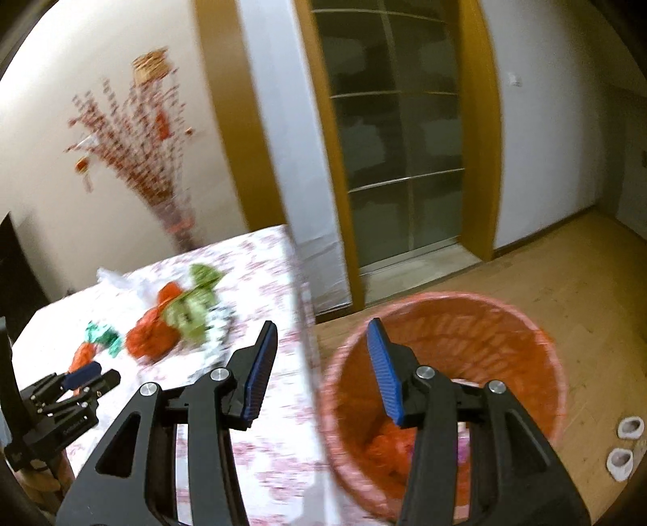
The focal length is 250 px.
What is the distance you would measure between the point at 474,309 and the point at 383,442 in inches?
9.08

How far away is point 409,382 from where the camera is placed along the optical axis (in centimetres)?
7.2

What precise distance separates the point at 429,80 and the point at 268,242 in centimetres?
131.8

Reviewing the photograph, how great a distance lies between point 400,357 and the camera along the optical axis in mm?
85

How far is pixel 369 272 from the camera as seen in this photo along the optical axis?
62.60 inches

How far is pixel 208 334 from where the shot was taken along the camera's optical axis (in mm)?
291

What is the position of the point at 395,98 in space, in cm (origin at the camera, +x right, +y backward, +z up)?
(38.2, -106.9, 86.8)

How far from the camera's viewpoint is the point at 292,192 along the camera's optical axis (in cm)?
93.7

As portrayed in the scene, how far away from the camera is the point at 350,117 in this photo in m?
1.090

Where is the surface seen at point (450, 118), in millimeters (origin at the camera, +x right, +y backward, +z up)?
(766, -1175, 869)

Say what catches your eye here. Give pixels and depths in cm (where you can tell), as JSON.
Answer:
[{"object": "orange trash basket", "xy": [525, 323], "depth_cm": 22.8}, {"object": "glass sliding door", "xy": [404, 162]}]

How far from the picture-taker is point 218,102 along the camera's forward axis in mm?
683

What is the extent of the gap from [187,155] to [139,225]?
0.372m

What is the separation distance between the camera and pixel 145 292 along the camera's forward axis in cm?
31.6

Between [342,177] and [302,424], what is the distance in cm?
89.1

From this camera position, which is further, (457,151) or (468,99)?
(457,151)

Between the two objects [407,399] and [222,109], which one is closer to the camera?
[407,399]

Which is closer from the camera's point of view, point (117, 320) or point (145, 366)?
point (145, 366)
